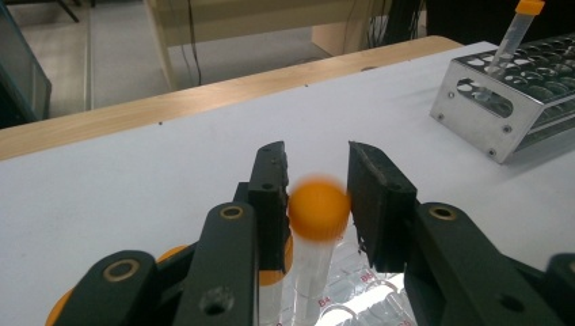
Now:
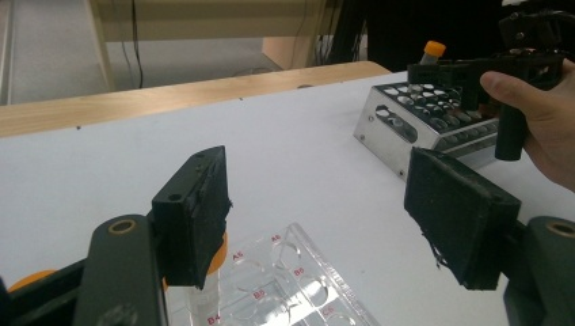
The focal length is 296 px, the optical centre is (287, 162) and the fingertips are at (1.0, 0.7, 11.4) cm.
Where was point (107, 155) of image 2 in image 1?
[188, 147]
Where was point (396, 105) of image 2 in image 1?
[484, 76]
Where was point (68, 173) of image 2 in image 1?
[157, 165]
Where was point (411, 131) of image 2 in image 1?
[504, 104]
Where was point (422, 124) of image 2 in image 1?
[519, 94]
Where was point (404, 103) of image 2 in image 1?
[493, 74]
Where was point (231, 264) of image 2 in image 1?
[335, 246]
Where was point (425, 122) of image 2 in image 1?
[523, 92]
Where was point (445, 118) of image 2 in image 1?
[548, 86]
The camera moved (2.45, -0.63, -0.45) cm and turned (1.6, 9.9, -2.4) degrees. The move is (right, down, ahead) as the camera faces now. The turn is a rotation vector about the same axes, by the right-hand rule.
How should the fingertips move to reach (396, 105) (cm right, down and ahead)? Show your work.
Same point in image 1: (484, 76)
Lens distortion: small
Without the rotation = (484, 76) rotated by (-1.6, -9.9, 2.4) degrees = (419, 99)
Shift in x = 419 - 396 = 23 px
Pixels from centre = 419 - 287 = 132 px
Depth = (focal length × move right - pixels from centre × move ahead) / shift = (296 × 2.45 - 132 × (-0.45)) / 23 = (725.2 - (-59.4)) / 23 = 784.6 / 23 = 34.1 cm
Right of the camera ≈ 12.7 cm
Down from the camera ≈ -6.7 cm
From the fingertips = (right, down, depth) - fingertips = (12.7, -6.7, 34.1) - (1.0, 0.7, 11.4) = (11.7, -7.4, 22.7) cm
Would closing now pinch that exact spot? no
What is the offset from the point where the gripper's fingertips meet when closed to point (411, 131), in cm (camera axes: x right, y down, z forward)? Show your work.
Same point in image 1: (504, 104)
Lens distortion: small
Without the rotation = (504, 104) rotated by (-1.6, -9.9, 2.4) degrees = (435, 125)
Shift in x = 435 - 411 = 24 px
Pixels from centre = 435 - 287 = 148 px
Depth = (focal length × move right - pixels from centre × move ahead) / shift = (296 × 2.45 - 148 × (-0.45)) / 24 = (725.2 - (-66.6)) / 24 = 791.8 / 24 = 33.0 cm
Right of the camera ≈ 14.0 cm
Down from the camera ≈ -3.6 cm
From the fingertips = (right, down, depth) - fingertips = (14.0, -3.6, 33.0) - (1.0, 0.7, 11.4) = (13.0, -4.3, 21.6) cm
Would closing now pinch that exact spot? no
